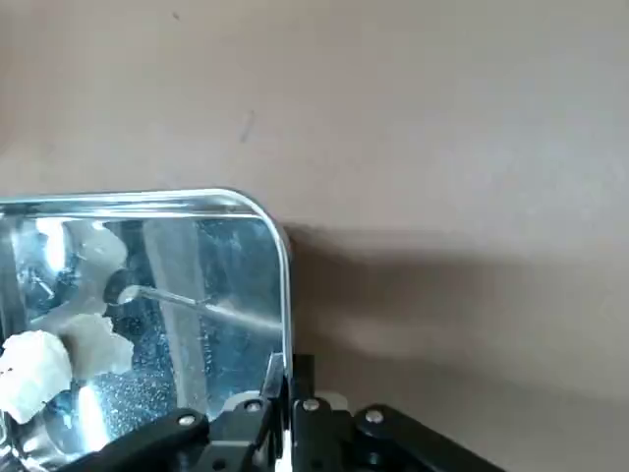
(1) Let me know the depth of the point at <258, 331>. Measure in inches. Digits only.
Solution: 7.3
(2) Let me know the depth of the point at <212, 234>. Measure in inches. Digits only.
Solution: 7.3
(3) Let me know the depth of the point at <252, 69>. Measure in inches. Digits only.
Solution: 9.0
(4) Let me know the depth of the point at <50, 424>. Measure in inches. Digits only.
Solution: 8.9
